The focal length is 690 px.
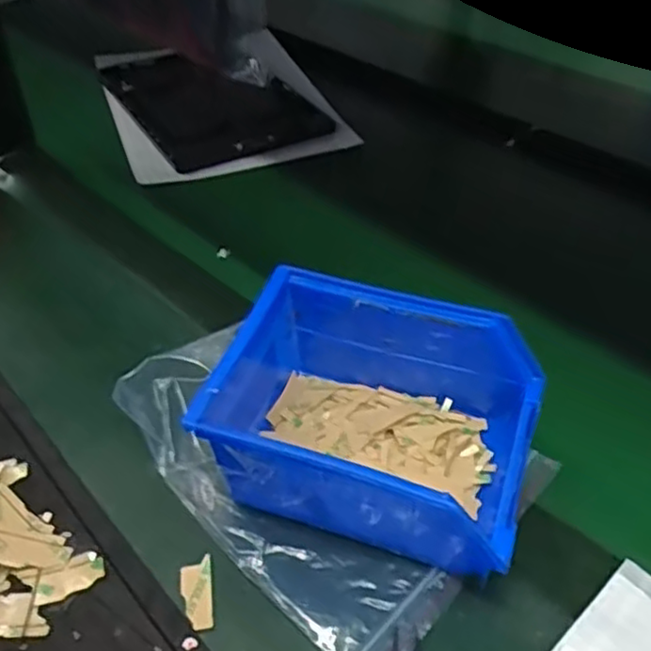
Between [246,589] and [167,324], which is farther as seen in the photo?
[167,324]

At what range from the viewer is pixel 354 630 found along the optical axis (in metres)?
0.295

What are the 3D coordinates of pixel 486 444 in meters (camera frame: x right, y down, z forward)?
(0.083, 0.061, 0.356)

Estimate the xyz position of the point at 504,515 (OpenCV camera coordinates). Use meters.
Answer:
(0.076, 0.081, 0.295)

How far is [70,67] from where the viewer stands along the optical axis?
0.790 metres

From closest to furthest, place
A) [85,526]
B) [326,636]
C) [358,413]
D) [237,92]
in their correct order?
1. [326,636]
2. [85,526]
3. [358,413]
4. [237,92]

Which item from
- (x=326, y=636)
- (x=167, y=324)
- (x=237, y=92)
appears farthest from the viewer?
(x=237, y=92)

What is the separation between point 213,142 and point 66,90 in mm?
214

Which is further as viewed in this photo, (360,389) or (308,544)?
(360,389)

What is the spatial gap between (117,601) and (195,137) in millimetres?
477

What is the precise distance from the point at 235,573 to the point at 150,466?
0.262ft

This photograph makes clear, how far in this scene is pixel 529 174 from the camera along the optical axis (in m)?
0.609

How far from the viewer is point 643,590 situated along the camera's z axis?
0.292 metres

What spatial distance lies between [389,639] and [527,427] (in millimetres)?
115

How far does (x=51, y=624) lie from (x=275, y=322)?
0.168m

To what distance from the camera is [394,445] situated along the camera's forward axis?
1.151 feet

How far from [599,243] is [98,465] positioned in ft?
1.366

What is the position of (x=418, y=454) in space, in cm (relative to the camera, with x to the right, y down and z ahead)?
(4.7, 6.5, 34.8)

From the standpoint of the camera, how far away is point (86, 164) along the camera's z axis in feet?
2.036

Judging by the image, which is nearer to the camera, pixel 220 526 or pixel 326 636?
pixel 326 636

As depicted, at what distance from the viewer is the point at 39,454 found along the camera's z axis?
35.4 cm

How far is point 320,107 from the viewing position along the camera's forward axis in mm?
696

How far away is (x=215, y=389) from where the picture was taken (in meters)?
0.303
